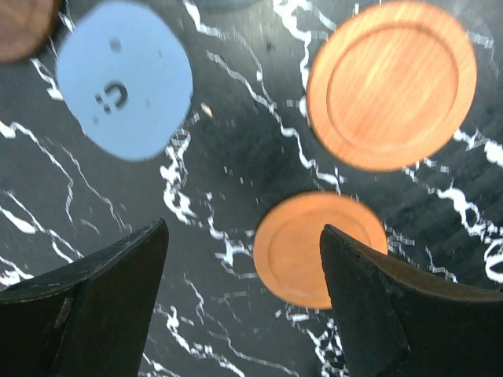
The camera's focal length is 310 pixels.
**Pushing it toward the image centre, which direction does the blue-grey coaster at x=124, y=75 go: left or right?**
right

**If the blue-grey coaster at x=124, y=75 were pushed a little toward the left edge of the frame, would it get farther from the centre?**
yes

